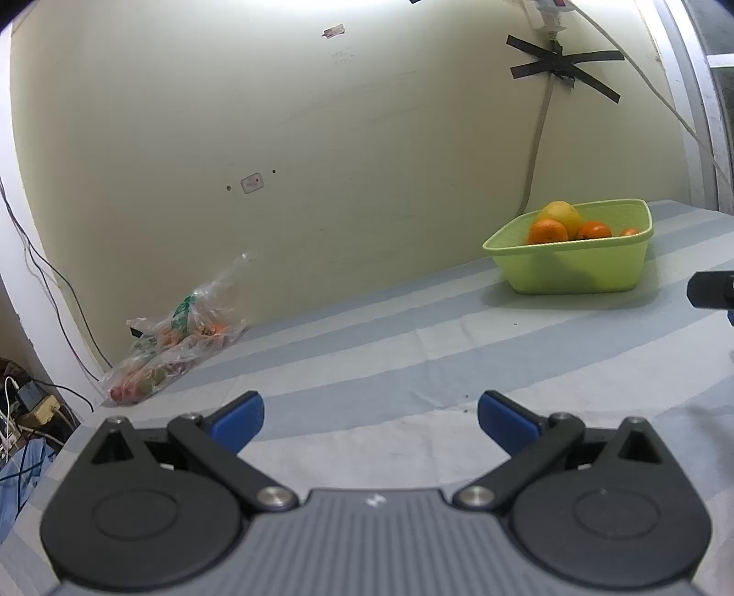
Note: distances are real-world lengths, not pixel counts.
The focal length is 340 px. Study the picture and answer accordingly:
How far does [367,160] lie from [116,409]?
1.830ft

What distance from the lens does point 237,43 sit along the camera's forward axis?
367 mm

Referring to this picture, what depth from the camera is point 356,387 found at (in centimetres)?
28.3

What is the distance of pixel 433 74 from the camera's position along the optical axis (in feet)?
1.274

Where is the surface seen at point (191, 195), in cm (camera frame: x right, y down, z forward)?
(-29.8, -19.5, 47.2)

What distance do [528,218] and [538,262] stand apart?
0.525 ft

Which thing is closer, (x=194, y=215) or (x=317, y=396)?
(x=317, y=396)

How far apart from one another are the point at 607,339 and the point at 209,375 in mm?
455

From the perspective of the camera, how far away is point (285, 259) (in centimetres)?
51.3

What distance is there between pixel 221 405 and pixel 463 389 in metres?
0.253

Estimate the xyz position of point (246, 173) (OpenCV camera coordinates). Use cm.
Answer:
(-19.5, -21.5, 45.8)

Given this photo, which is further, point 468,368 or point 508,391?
point 468,368

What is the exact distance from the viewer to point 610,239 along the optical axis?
0.220 metres

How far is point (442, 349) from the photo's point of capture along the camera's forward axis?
289 millimetres

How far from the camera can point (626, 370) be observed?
0.176m

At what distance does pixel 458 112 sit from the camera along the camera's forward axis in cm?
41.0
